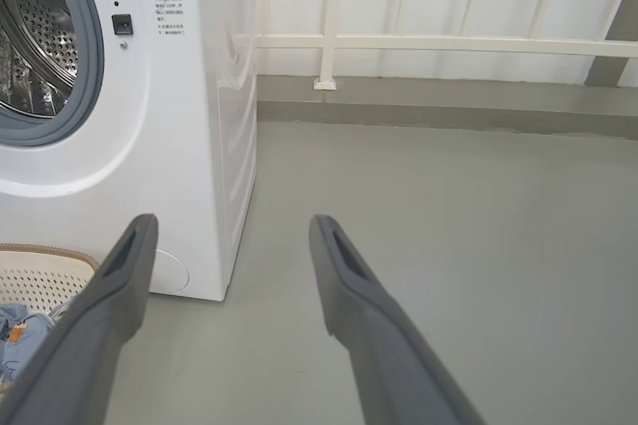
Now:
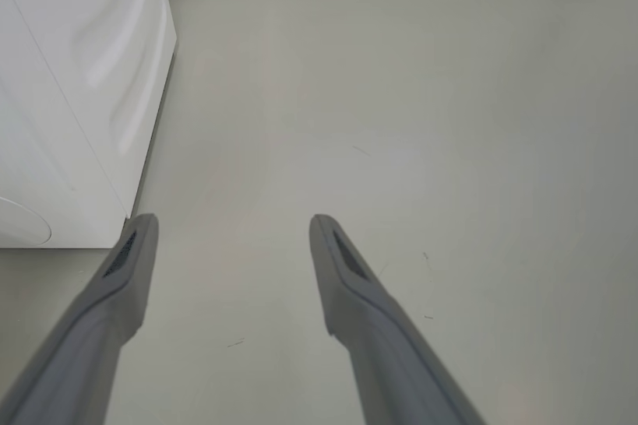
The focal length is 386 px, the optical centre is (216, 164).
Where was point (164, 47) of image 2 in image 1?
[252, 178]
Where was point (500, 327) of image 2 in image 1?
[473, 383]
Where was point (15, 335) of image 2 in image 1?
[152, 350]
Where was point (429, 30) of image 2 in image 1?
[436, 189]
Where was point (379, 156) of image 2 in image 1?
[398, 269]
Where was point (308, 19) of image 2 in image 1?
[349, 169]
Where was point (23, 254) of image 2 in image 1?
[155, 301]
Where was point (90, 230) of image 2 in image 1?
[212, 287]
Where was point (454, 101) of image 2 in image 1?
[451, 240]
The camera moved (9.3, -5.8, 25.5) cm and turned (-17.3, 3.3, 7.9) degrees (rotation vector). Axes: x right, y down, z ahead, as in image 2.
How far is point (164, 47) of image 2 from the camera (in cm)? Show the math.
In image 1: (252, 178)
Lens distortion: small
Without the rotation = (252, 178) rotated by (17.3, -3.3, -7.9) degrees = (224, 56)
Shift in x = 224 - 164 = 60 px
Pixels from centre = 224 - 216 = 8 px
Depth = (focal length · move right - pixels from centre · move ahead) / shift = (386 · 9.3 - 8 · 25.5) / 60 = (3589.8 - 204) / 60 = 3385.8 / 60 = 56.4 cm
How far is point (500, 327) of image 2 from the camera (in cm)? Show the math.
In image 1: (473, 383)
Lens distortion: too large to triangulate
Depth by eye ≈ 32.1 cm
